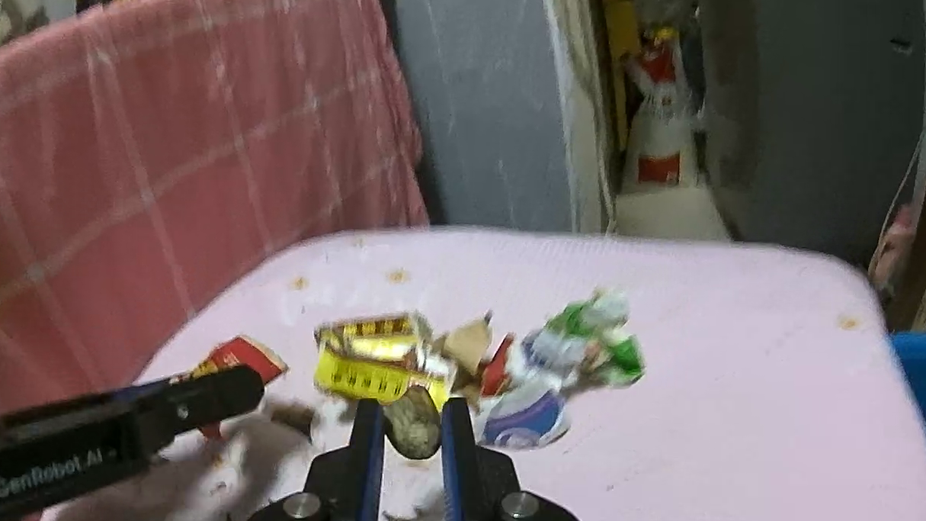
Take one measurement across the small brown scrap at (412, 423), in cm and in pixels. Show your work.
True size ~ 1.8 cm
Edge pixels: (398, 399), (432, 456)
Apparent size = sqrt((432 - 398)**2 + (456 - 399)**2) = 66 px
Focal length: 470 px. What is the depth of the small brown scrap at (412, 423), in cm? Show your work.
Depth = focal length * true size / apparent size = 470 * 1.8 / 66 = 12.8 cm
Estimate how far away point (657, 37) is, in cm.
117.7
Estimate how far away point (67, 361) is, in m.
0.25
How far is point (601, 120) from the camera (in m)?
0.60
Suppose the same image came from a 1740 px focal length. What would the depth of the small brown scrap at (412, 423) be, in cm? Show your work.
Depth = focal length * true size / apparent size = 1740 * 1.8 / 66 = 47.5 cm
